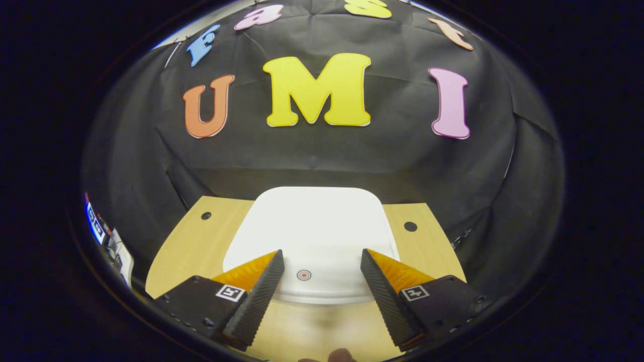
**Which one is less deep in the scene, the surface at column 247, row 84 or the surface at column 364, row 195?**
Looks like the surface at column 364, row 195.

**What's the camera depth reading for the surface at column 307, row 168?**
I'd estimate 56.2cm.

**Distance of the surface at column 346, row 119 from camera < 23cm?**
no

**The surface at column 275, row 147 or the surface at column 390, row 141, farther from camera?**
The surface at column 275, row 147 lies farther out.

